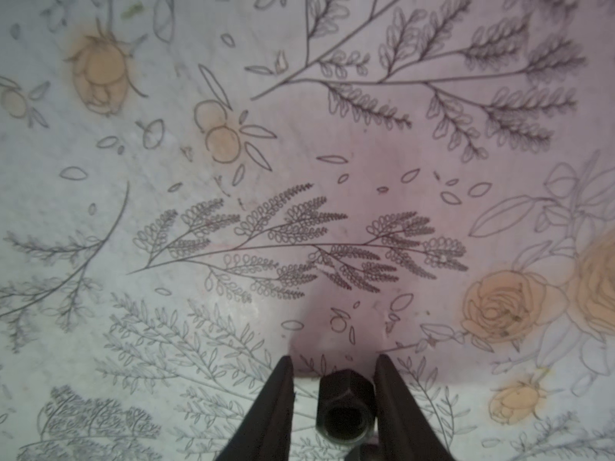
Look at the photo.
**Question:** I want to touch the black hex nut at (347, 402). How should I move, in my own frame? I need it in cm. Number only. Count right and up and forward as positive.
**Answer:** 0.6, -0.5, -0.7

